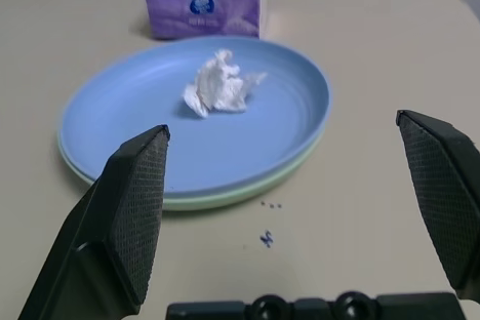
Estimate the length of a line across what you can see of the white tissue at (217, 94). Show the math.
True size ≈ 5.0 cm
Opposite edges: (203, 117), (236, 66)
Size in the image = √((236 − 203)² + (117 − 66)²) = 61 px
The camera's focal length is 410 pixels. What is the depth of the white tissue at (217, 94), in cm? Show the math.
Distance from the camera = focal length × true size / size in the image = 410 × 5.0 / 61 = 33.6 cm
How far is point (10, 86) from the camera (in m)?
0.34
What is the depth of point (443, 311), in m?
0.06
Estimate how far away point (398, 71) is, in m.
0.38
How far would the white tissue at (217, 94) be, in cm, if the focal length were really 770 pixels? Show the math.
Distance from the camera = focal length × true size / size in the image = 770 × 5.0 / 61 = 63.1 cm
